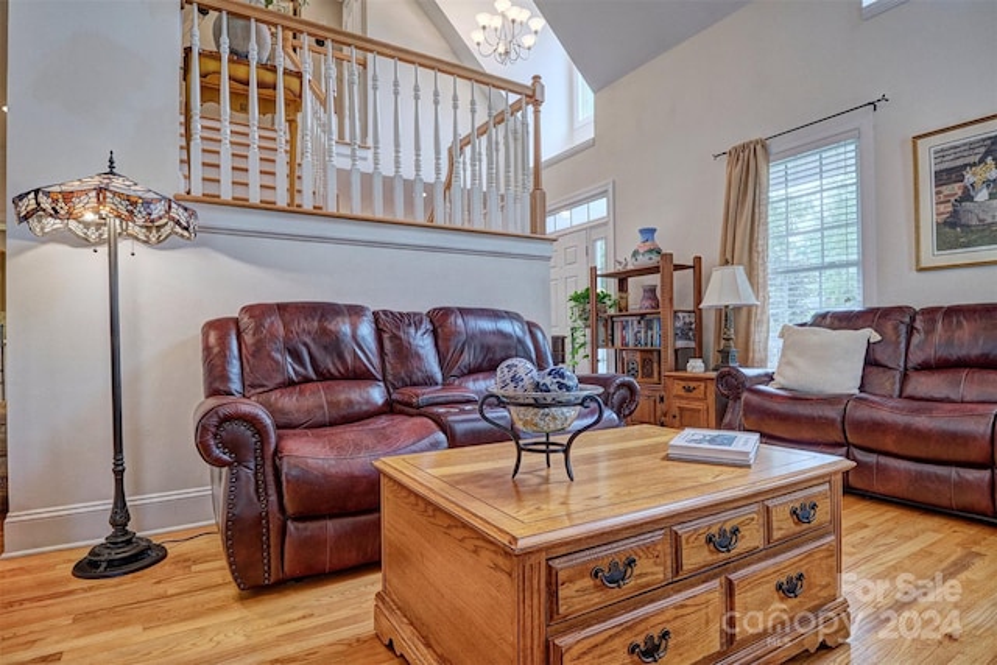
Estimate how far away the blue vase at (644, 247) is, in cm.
452.5
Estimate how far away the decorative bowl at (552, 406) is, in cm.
127.7
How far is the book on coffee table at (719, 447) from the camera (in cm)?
143.9
